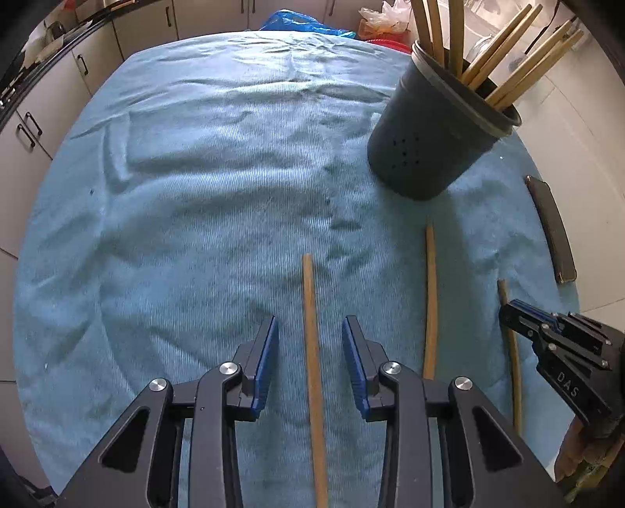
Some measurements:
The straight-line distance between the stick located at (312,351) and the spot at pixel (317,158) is thirteen centimetres.
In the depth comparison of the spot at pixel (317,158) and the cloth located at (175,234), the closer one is the cloth located at (175,234).
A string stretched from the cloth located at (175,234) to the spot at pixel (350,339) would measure twelve centimetres.
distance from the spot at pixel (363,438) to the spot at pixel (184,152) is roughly twenty-three centimetres
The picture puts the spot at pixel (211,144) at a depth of sixteen centimetres.
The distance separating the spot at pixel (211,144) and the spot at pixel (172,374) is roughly sixteen centimetres.
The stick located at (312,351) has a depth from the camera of thirteen centimetres.
